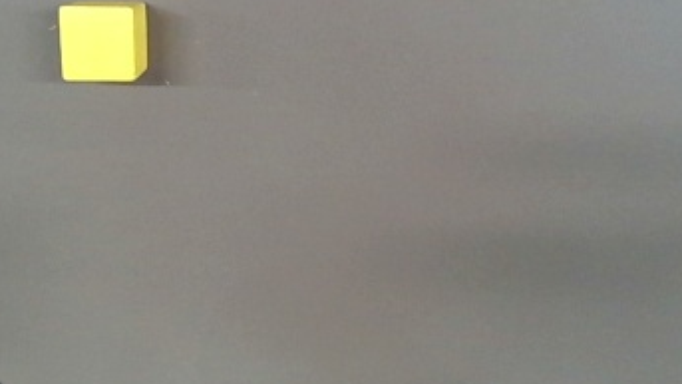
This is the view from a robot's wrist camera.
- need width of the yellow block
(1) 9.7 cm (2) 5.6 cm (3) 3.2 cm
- (2)
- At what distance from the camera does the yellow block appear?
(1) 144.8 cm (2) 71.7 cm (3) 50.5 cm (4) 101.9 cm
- (3)
